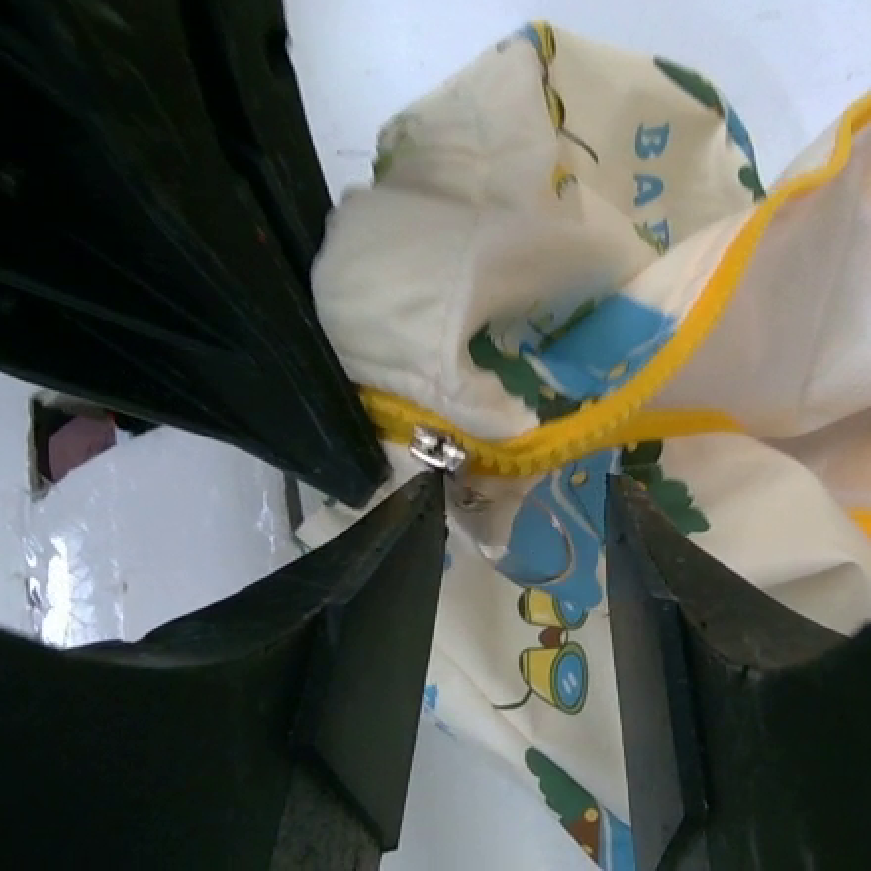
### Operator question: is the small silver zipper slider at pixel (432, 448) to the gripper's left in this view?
yes

